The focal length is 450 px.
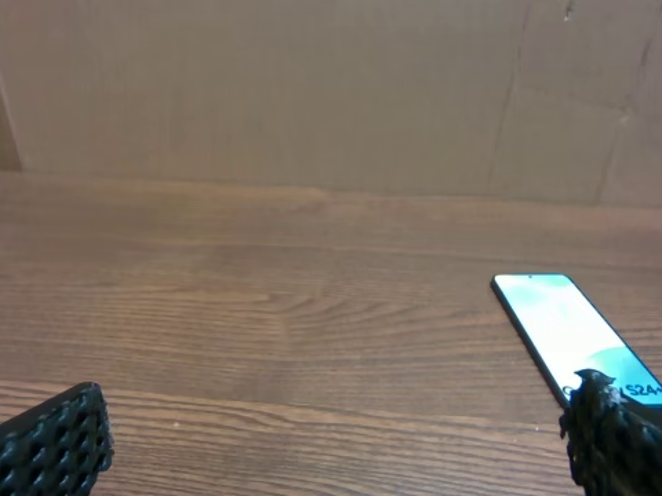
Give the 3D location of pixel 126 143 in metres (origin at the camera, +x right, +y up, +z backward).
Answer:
(-0.280, 0.142, -0.606)

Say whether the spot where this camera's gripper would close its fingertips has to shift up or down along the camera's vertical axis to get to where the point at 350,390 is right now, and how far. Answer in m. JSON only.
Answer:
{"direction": "down", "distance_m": 0.066}

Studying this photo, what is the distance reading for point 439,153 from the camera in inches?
22.90

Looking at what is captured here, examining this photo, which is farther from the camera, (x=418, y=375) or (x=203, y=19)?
(x=203, y=19)

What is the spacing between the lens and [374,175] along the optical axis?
1.974 ft

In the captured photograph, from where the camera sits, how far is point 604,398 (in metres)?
0.09

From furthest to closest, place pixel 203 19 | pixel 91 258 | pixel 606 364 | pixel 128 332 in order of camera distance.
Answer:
1. pixel 203 19
2. pixel 91 258
3. pixel 128 332
4. pixel 606 364

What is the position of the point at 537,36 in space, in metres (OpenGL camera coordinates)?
(0.234, 0.241, -0.509)

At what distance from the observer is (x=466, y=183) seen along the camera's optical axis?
599 mm

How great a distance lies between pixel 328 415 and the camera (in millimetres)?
295

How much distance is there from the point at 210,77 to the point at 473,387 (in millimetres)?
465

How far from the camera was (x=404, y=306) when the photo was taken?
0.40 m

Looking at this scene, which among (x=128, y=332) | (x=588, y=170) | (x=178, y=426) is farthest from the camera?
(x=588, y=170)

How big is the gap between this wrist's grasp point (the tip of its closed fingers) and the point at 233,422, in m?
0.22

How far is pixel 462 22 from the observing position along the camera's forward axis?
50.7 centimetres

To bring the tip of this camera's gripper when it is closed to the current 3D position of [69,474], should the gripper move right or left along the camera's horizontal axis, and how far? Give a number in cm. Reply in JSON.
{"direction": "left", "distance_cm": 4.2}

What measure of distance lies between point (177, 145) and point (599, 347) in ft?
1.75

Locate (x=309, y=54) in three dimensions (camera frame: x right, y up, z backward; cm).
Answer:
(-2.6, 23.1, -53.2)

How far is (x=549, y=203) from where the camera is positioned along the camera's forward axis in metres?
0.60

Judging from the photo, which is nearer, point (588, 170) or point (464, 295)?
point (464, 295)

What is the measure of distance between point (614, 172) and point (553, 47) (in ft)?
0.61

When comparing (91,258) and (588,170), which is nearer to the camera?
(91,258)

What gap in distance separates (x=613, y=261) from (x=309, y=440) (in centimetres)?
38.3

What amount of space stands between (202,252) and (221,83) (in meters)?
0.23

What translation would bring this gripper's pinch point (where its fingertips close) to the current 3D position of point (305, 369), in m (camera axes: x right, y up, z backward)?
(-0.017, -0.056, -0.234)

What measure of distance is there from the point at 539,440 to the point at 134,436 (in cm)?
25.5

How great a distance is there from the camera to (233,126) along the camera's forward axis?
0.58m
